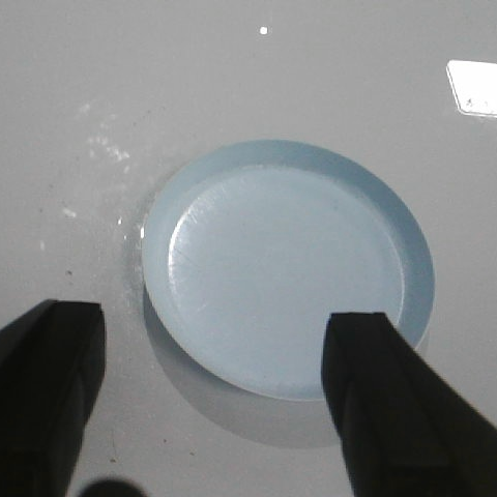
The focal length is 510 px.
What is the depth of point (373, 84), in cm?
43.8
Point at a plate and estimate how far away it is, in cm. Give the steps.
Position in the image: (271, 235)
Opposite edges: (167, 330), (400, 199)
Apparent size = √((400 − 167)² + (330 − 199)²) = 267 px
Real size ≈ 18.0 cm
Distance = focal length × real size ÷ apparent size = 510 × 18.0 ÷ 267 = 34.4 cm
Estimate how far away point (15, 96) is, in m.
0.395
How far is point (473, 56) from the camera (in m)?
0.468
